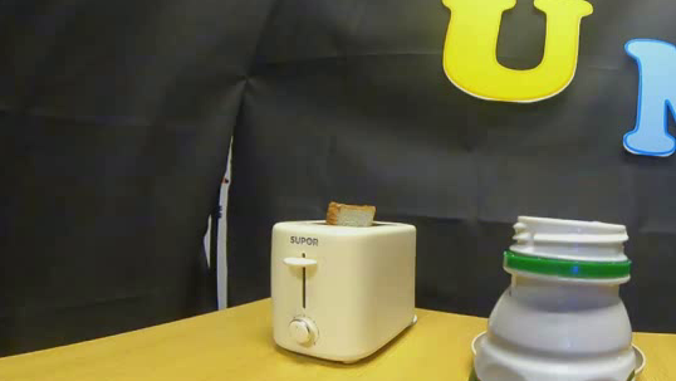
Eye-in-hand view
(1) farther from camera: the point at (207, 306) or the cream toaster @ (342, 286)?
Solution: point at (207, 306)
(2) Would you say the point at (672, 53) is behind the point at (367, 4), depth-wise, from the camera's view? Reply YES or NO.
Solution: NO
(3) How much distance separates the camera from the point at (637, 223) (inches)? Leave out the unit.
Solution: 24.2
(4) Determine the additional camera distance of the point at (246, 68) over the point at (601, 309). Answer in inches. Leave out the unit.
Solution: 34.3
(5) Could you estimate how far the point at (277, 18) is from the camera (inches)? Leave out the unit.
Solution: 38.2
